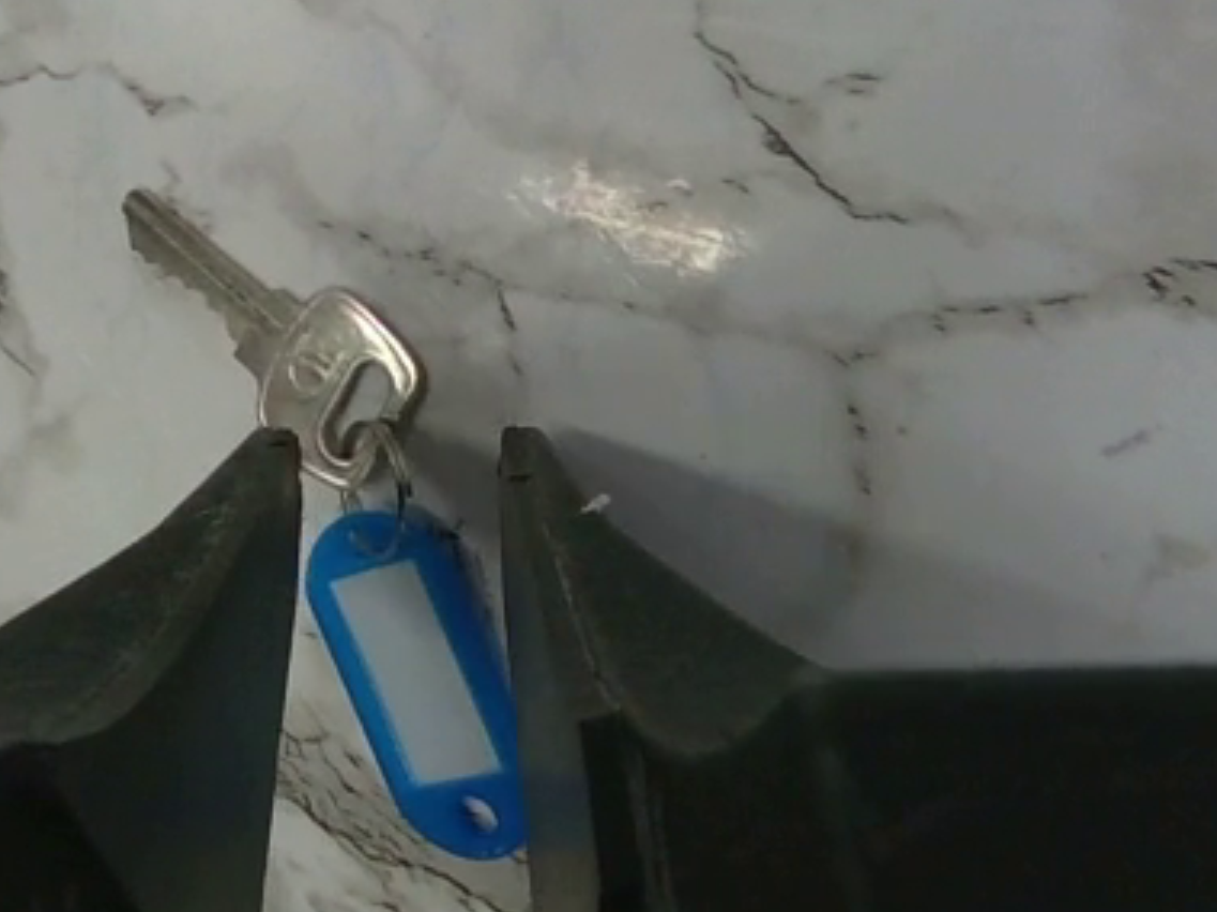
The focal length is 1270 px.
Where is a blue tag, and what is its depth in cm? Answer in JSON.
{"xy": [399, 614], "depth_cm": 16.5}
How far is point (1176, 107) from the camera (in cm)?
11.0
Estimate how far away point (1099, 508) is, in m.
0.120
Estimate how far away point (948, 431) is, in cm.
12.6
